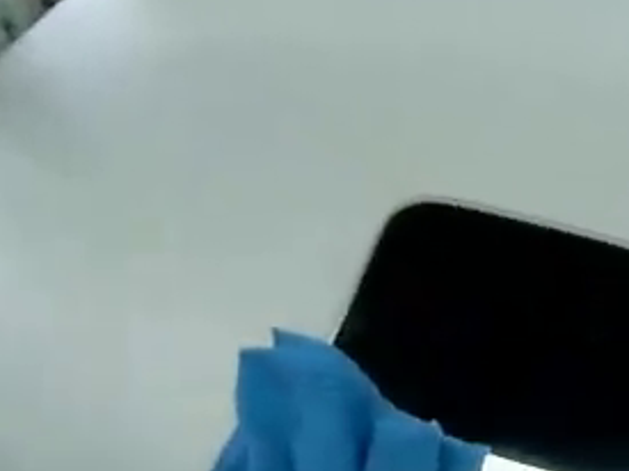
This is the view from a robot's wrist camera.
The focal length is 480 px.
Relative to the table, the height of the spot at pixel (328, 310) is 0.000 metres.
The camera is 0.145 metres above the table.
